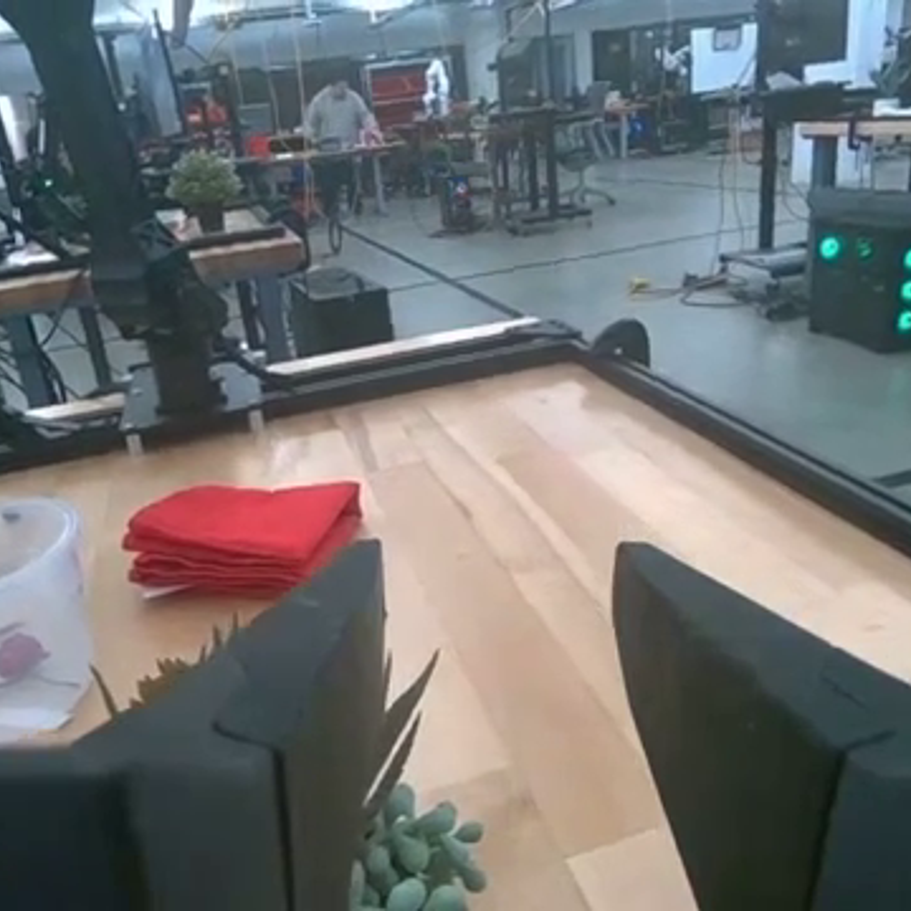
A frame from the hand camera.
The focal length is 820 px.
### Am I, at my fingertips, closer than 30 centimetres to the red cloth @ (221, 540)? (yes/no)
no

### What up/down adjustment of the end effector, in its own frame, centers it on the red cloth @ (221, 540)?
16.1 centimetres down

